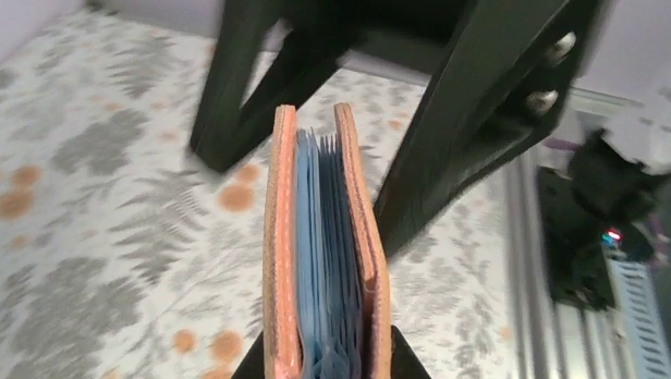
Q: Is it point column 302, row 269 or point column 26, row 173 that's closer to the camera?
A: point column 302, row 269
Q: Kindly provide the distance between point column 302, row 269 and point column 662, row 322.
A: 22.8 inches
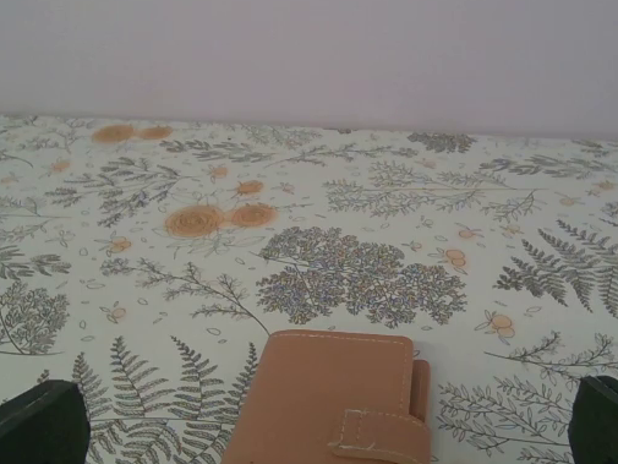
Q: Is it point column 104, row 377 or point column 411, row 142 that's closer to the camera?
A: point column 104, row 377
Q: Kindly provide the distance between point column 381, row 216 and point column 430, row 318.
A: 3.9 inches
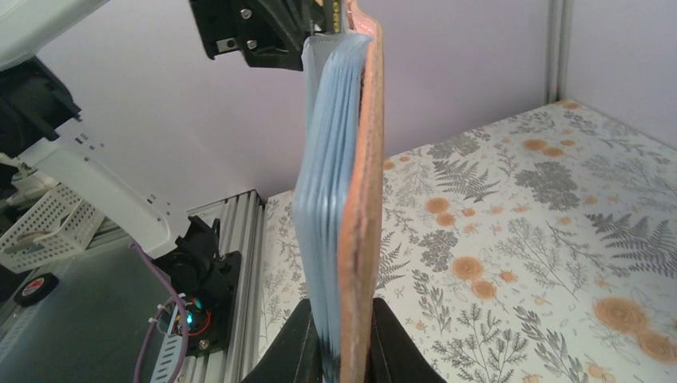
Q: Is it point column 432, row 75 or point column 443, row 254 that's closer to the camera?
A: point column 443, row 254
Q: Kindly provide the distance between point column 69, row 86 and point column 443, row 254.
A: 29.4 inches
